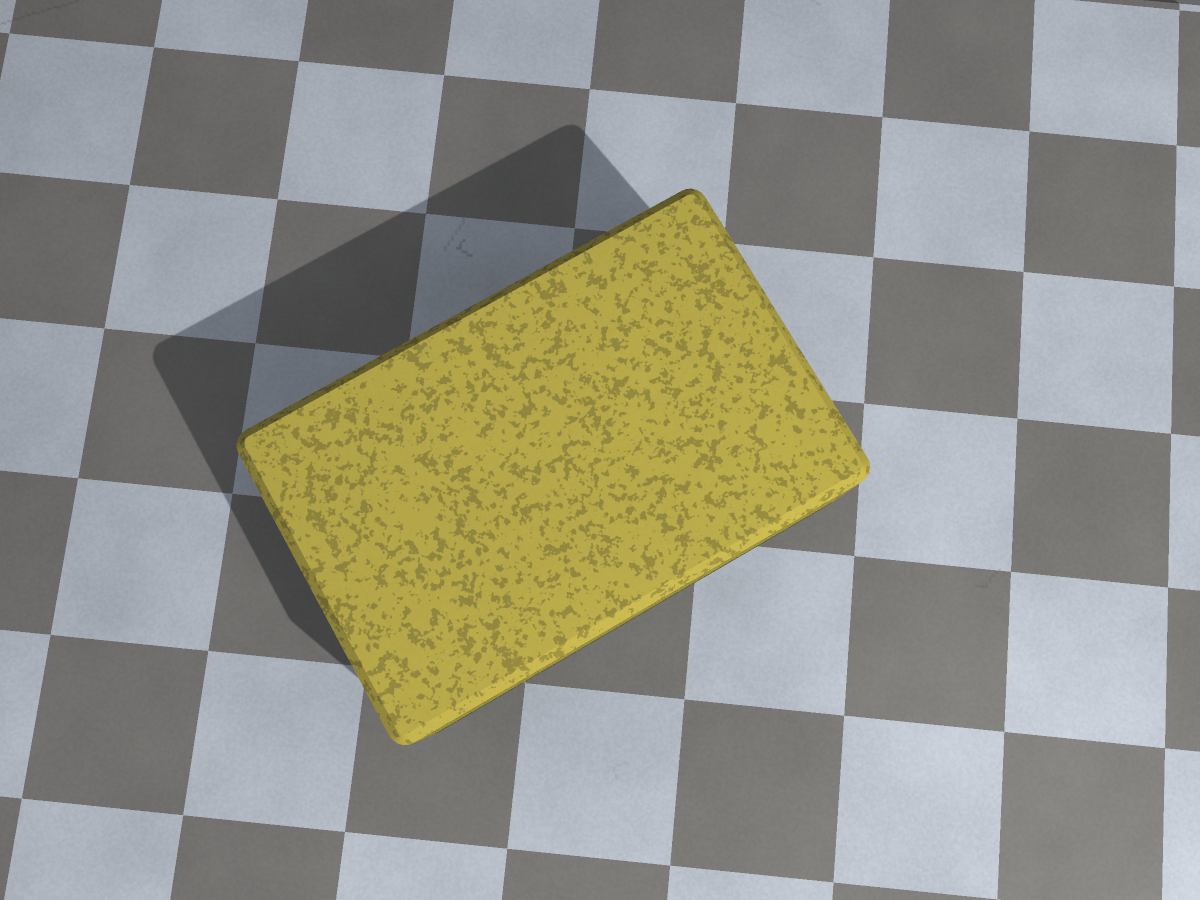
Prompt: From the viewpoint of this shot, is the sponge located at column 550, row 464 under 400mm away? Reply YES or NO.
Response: YES

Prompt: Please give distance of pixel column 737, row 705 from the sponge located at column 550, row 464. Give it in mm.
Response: 71mm

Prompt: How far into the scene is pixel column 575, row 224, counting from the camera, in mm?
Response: 282mm

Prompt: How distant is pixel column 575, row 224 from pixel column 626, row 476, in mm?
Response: 75mm

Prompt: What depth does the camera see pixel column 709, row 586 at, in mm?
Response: 268mm

